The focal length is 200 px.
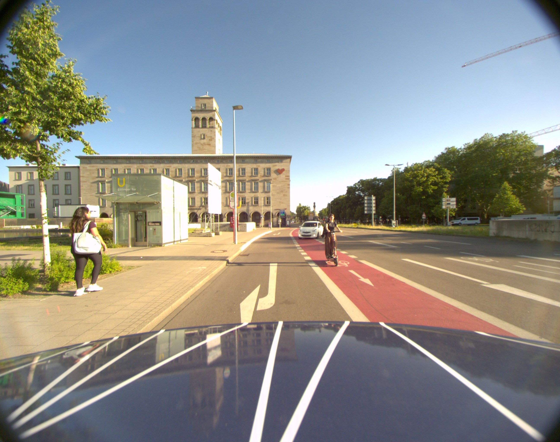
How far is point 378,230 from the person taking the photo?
24619 mm

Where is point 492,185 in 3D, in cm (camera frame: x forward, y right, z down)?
(5331, 5735, -1031)

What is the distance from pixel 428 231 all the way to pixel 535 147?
6351 cm

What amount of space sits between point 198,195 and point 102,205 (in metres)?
27.0

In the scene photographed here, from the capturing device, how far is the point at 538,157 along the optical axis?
173ft

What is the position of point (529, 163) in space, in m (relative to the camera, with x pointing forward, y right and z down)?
(50.39, 63.66, -15.20)

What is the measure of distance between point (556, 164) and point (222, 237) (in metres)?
79.6

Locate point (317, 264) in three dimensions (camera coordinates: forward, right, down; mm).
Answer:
(7427, 1354, 1566)

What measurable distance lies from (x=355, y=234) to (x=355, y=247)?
9.05 m

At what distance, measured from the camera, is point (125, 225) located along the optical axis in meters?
11.3

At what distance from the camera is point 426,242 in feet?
40.8

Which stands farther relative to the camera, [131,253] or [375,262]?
[131,253]

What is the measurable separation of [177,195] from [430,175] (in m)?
61.0

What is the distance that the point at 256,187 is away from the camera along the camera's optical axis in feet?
184

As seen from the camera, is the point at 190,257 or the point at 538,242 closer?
the point at 190,257

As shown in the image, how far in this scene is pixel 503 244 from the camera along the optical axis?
10.7 meters

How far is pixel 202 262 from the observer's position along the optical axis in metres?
7.66

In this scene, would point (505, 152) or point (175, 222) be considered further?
point (505, 152)

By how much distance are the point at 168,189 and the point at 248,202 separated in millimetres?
43999

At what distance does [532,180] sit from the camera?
4943cm

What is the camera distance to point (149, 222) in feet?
37.2

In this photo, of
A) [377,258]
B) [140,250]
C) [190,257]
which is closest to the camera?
[377,258]

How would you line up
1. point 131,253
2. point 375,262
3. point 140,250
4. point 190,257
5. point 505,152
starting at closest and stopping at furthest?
point 375,262
point 190,257
point 131,253
point 140,250
point 505,152
